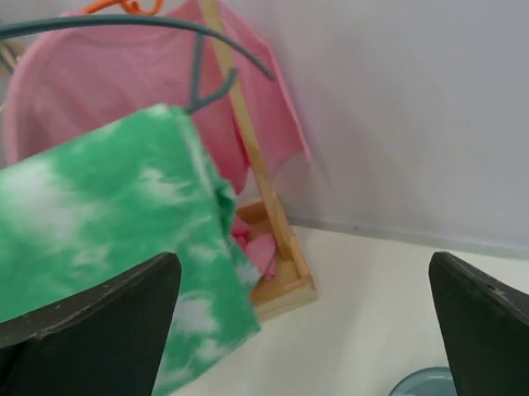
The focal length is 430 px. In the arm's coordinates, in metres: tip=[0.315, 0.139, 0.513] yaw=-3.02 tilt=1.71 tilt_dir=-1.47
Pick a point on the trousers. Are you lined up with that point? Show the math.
Trousers: at (96, 231)
Where the gripper would land if lowered straight down: below the image
Offset right in the image ~ -0.161 m
Offset up in the image ~ 0.114 m
Image right, in the arm's axes = (cos(yaw), sin(yaw)) = (cos(-3.02), sin(-3.02)) = (-0.993, -0.121)
Image up, in the arm's axes = (-sin(yaw), cos(yaw)) = (0.121, -0.993)
Move = offset right * image right + offset up * image up = -0.161 * (-0.993, -0.121) + 0.114 * (0.121, -0.993) = (0.174, -0.094) m
Goal = tip + move = (0.315, 0.139) + (0.174, -0.094) = (0.489, 0.045) m
Length of the move = sqrt(0.174**2 + (-0.094)**2) = 0.198 m
Lined up (within 0.02 m)? 0.198 >= 0.02, so no
